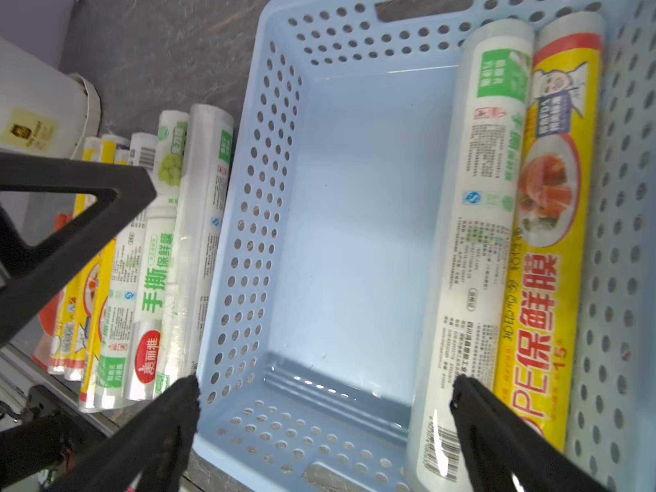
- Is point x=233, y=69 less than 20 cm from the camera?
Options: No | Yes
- No
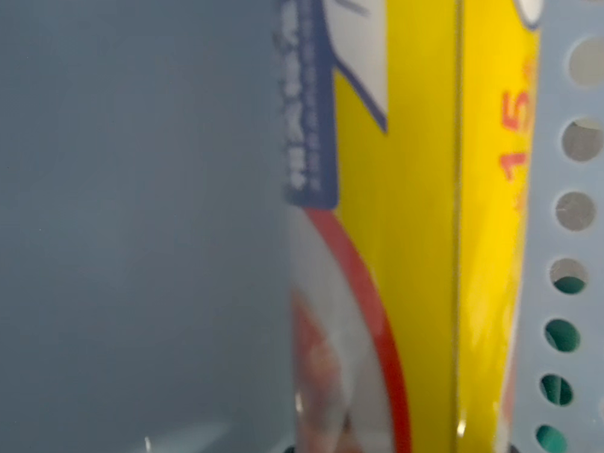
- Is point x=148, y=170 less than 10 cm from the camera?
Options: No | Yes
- Yes
